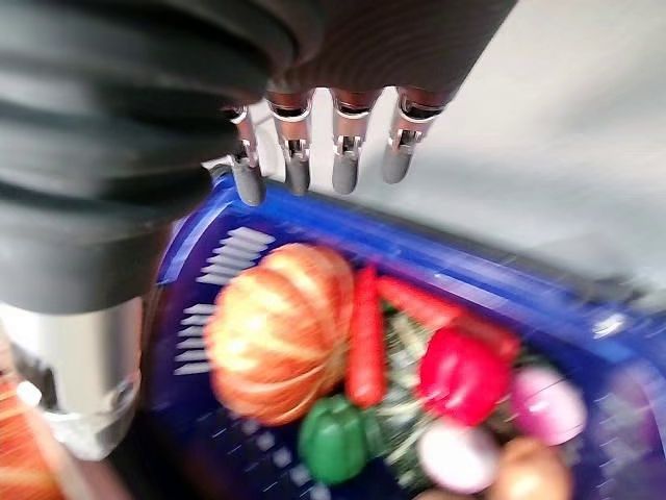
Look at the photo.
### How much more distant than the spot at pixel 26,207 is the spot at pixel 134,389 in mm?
32

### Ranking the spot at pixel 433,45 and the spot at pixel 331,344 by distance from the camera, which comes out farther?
spot at pixel 331,344

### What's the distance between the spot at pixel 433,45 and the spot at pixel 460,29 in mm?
6

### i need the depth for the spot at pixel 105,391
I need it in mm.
67

